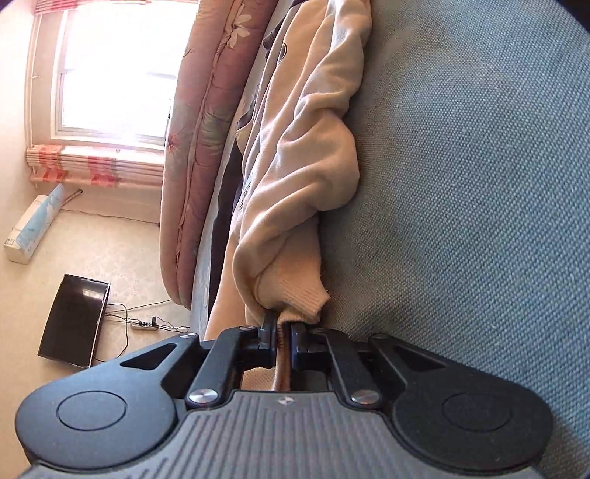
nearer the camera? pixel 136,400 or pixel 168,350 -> pixel 136,400
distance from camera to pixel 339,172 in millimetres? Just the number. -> 111
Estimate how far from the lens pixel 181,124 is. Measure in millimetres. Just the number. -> 794
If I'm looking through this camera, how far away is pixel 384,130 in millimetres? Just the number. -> 118
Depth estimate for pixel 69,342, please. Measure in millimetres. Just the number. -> 1308
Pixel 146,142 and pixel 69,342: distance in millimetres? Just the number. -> 1884
